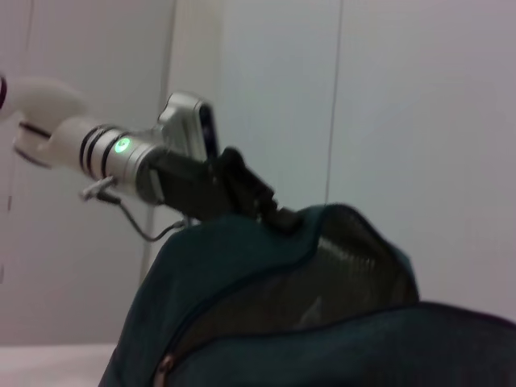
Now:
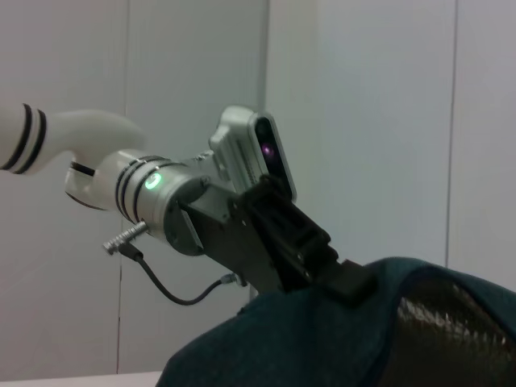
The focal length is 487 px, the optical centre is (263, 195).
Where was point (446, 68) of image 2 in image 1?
[334, 84]
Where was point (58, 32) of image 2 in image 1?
out of view
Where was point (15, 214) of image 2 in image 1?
out of view
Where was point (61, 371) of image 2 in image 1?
out of view
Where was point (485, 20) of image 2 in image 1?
[365, 50]
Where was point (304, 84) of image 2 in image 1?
[211, 90]
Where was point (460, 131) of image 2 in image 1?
[342, 135]
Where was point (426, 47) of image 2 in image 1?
[320, 67]
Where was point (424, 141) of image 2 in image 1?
[314, 143]
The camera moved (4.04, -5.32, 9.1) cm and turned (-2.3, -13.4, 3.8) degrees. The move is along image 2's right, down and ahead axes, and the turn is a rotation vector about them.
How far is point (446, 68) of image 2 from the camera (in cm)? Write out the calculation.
In image 1: (334, 84)
Lens distortion: small
With the camera's turn undone = (334, 84) rotated by (2.3, 13.4, -3.8) degrees = (449, 47)
Parallax in y = 47 − 68 = -21 px
Pixels from centre = 47 − 195 = -148 px
Depth = (focal length × move down − pixels from centre × move ahead) / parallax = (487 × (-5.32) − (-148) × 9.1) / (-21) = (-2590.84 − (-1346.8)) / (-21) = -1244.04 / (-21) = 59.2 cm
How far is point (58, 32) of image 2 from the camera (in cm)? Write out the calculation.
In image 1: out of view, so can't triangulate
Depth ≈ 110.8 cm
